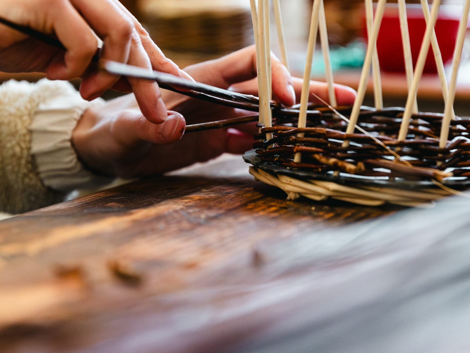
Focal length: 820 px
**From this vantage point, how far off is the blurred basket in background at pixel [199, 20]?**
126.2 centimeters

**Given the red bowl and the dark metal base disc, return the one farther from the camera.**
the red bowl

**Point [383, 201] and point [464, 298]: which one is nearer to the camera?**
point [464, 298]

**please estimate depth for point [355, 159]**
48.3 centimeters

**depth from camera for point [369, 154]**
48.1 centimeters

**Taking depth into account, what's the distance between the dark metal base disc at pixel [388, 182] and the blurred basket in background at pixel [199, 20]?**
81.7 centimeters

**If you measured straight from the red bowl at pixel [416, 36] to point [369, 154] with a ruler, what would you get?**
58.9 centimeters

